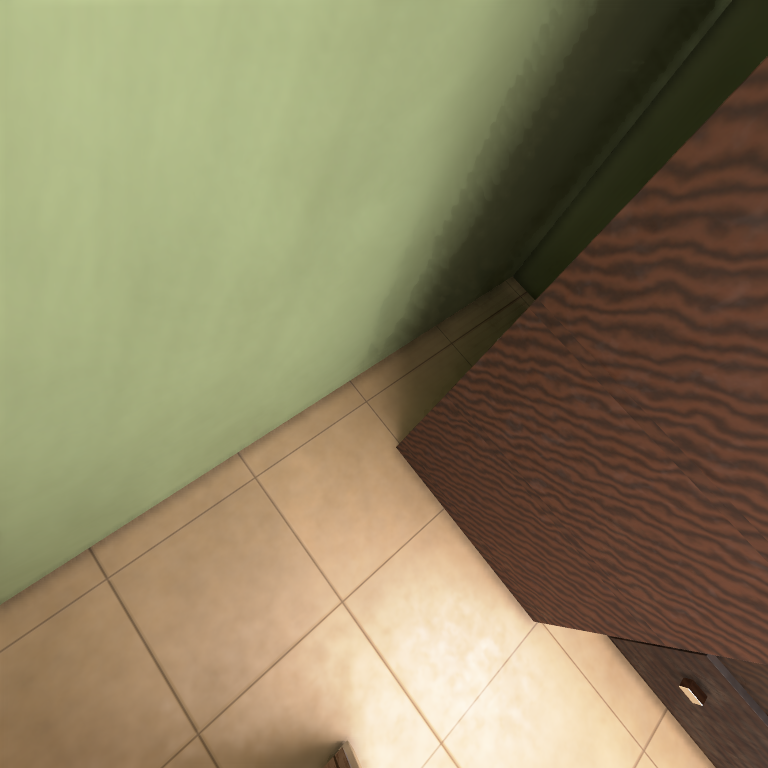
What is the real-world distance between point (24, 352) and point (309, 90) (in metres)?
0.429

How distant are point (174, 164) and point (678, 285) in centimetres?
57.3

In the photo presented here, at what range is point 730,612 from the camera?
69.8 centimetres

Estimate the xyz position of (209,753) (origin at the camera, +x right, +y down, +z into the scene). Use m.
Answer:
(-0.427, 0.904, 1.024)

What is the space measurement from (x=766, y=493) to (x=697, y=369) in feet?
0.629

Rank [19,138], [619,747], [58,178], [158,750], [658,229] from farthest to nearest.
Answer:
[619,747] → [158,750] → [658,229] → [58,178] → [19,138]

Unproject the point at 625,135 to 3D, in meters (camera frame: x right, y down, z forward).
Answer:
(0.750, -0.772, 1.301)

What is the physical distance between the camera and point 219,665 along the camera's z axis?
1098 millimetres

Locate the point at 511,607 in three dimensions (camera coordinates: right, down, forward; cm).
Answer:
(40.4, 70.9, 132.8)

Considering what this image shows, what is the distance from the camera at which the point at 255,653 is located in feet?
3.695

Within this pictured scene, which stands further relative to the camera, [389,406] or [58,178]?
[389,406]

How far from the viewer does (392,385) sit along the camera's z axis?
1550 millimetres

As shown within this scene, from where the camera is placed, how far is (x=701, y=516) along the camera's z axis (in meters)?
0.644

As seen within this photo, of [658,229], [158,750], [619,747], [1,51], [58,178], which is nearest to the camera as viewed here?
[1,51]

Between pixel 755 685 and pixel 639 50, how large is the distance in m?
1.446

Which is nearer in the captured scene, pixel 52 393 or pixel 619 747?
pixel 52 393

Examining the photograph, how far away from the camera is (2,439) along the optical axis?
56.5cm

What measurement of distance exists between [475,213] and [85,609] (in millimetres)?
1409

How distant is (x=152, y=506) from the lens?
1203mm

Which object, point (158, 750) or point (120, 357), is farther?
point (158, 750)

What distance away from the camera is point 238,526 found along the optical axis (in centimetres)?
124.1

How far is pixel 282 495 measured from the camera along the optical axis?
130.5 centimetres

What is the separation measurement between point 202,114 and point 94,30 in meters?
0.102
